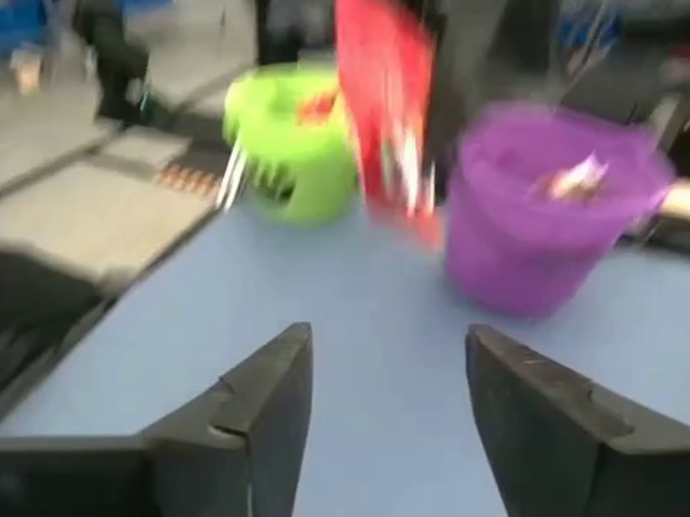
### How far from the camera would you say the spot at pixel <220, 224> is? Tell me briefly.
48.0 cm.

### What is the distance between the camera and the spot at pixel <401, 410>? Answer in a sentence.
I'd estimate 32.1 cm.

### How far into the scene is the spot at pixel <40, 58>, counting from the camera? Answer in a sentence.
It's roughly 286.2 cm from the lens.

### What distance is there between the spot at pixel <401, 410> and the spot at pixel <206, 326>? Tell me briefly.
Looks like 16.6 cm.

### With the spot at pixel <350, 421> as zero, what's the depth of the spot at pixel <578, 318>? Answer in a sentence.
That's about 9.4 cm.

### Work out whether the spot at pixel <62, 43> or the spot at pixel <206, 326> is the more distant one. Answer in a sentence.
The farther one is the spot at pixel <62, 43>.

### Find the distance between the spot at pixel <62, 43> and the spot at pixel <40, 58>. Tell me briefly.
16.8 cm or so.

